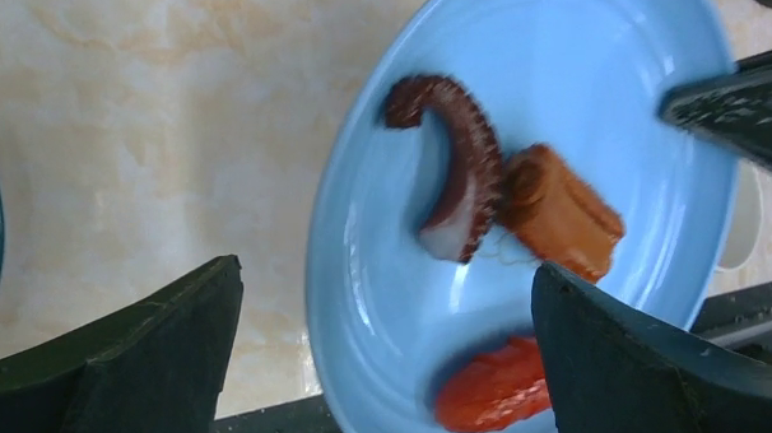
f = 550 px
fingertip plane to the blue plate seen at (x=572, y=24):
92 mm
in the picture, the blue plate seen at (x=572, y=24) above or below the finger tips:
Above
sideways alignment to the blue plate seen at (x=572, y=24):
Right 67 mm
